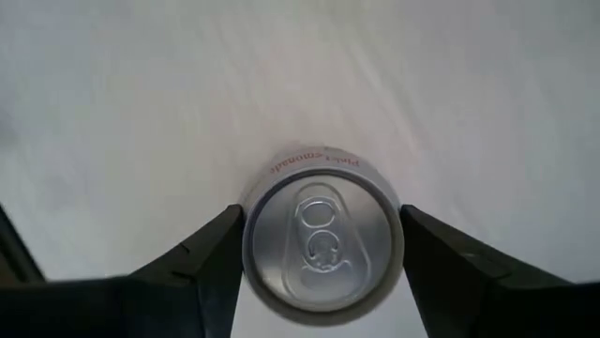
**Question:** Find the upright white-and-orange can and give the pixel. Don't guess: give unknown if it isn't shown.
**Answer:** (323, 238)

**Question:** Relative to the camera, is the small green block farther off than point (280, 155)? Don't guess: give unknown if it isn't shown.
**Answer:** unknown

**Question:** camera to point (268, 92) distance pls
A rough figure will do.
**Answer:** 222 mm

